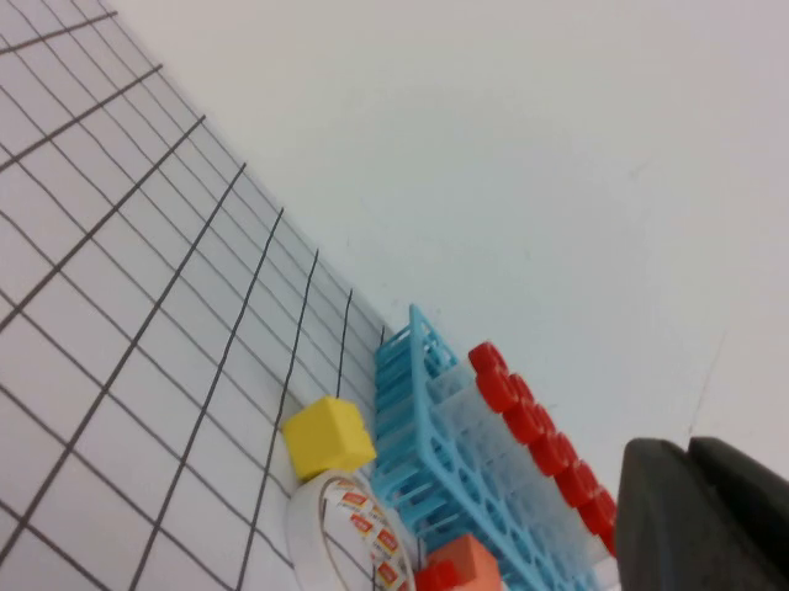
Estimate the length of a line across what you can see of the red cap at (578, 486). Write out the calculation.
Actual size ≈ 2.5 cm
Endpoints: (568, 469), (587, 501)
Size in pixels = √((587 - 568)² + (501 - 469)²) = 37 px
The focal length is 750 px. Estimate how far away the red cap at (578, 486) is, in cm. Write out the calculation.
Distance = focal length × actual size / size in pixels = 750 × 2.5 / 37 = 50.7 cm
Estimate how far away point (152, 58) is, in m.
0.57
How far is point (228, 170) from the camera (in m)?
0.58
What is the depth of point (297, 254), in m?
0.61
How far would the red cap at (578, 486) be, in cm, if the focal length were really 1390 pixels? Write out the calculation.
Distance = focal length × actual size / size in pixels = 1390 × 2.5 / 37 = 93.9 cm
